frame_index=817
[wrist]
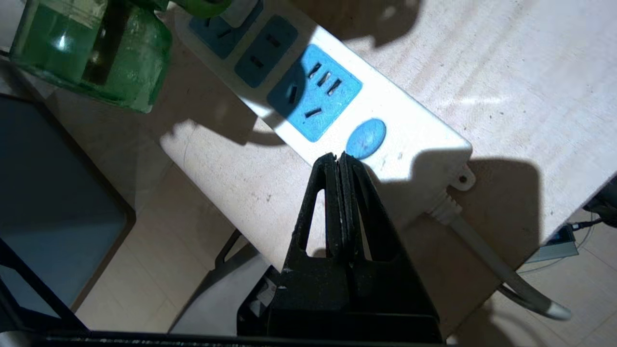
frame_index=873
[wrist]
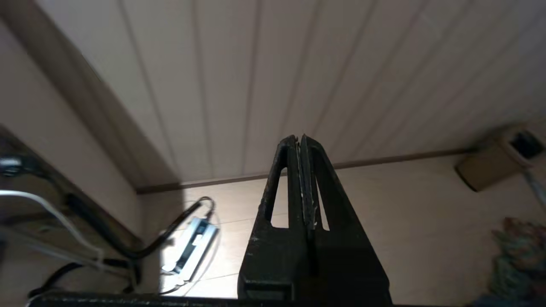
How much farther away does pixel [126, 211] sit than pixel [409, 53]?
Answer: It's 191 mm farther away.
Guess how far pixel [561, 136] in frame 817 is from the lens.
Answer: Roughly 118 mm.
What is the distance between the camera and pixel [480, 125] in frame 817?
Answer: It's about 129 mm away.
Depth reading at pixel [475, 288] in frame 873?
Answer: That's 978 mm.
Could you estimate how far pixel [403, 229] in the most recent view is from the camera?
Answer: 1098 mm or so.
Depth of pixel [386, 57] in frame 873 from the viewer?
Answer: The camera is 614 mm from pixel [386, 57] in frame 873.
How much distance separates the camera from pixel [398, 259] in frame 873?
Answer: The camera is 1031 mm from pixel [398, 259] in frame 873.
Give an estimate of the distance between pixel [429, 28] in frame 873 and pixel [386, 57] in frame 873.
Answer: My estimate is 97 mm.
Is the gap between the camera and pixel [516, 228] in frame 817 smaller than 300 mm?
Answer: Yep.
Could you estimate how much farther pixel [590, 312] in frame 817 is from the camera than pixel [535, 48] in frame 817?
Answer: Looks like 524 mm.
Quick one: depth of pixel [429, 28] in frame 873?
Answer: That's 566 mm.
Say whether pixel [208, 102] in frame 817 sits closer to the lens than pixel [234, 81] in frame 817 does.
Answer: Nope.
